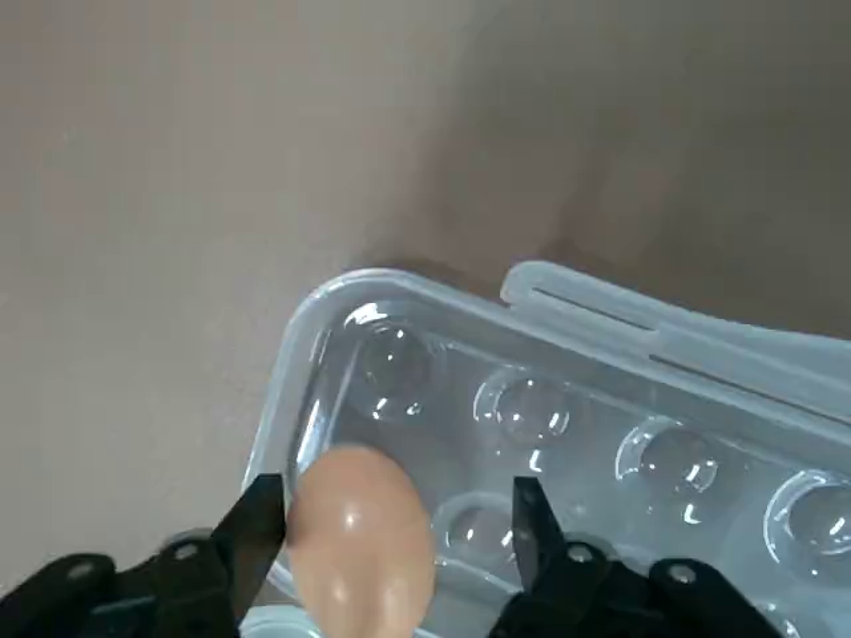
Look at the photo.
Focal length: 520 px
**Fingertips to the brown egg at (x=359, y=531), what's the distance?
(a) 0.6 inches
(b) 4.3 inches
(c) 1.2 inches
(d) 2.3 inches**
c

